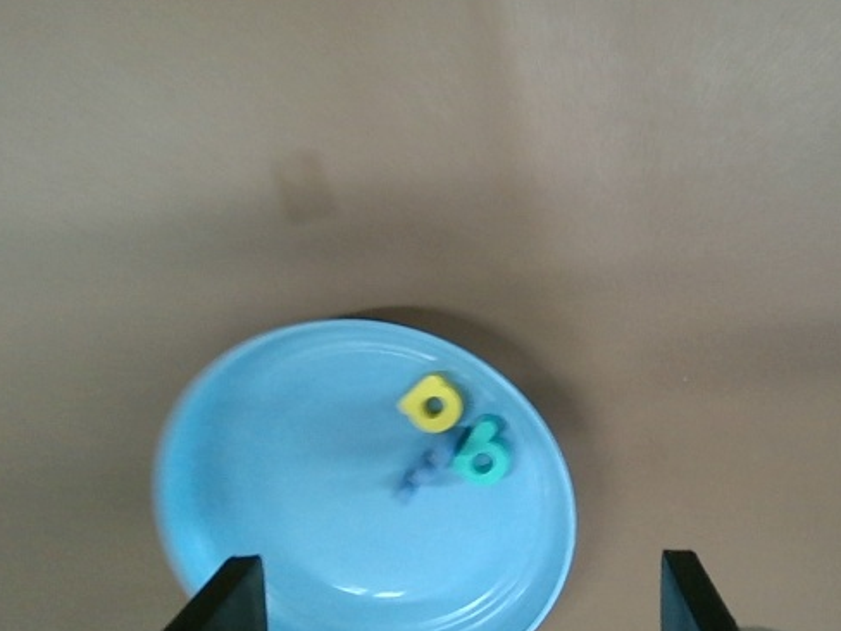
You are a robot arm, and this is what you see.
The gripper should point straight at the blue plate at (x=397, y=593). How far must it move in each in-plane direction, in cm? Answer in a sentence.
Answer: That's 4.7 centimetres left and 9.8 centimetres down.
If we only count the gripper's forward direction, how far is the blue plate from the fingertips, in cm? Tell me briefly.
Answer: Still 17.1 centimetres.
